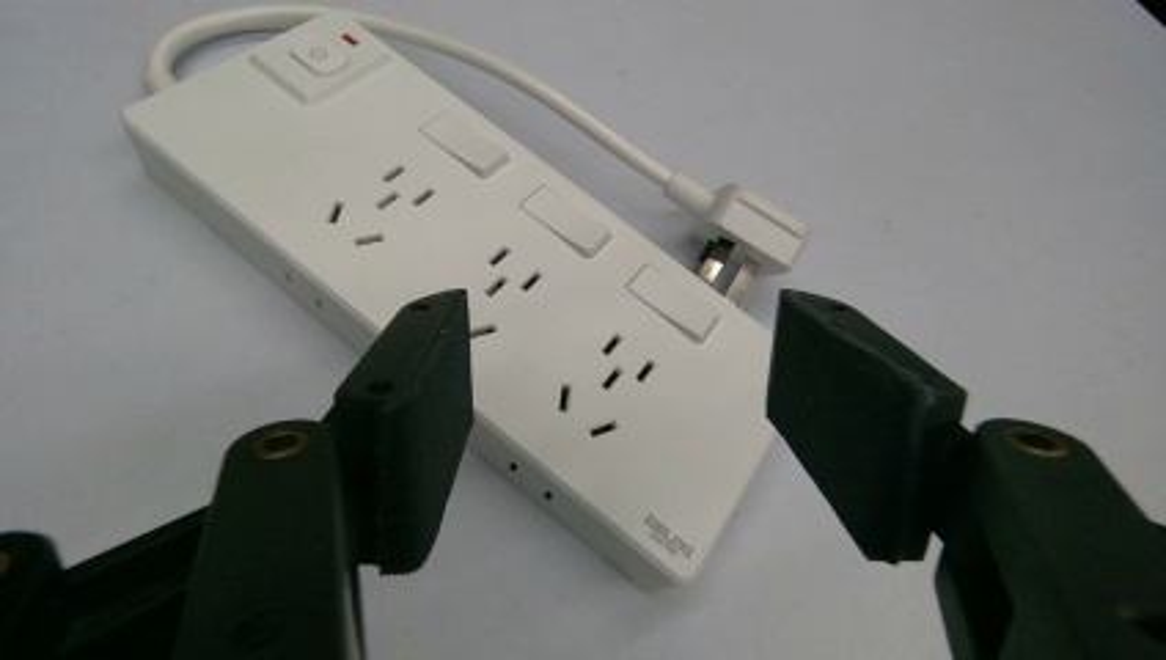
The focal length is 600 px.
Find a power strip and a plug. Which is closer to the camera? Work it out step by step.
Power strip: pixel (350, 174), depth ~ 18.5 cm
Plug: pixel (752, 235), depth ~ 20.6 cm
Depths: 18.5 < 20.6
Closer to the camera: power strip
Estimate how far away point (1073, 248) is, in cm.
30.4
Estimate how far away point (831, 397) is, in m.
0.090
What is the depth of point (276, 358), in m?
0.178
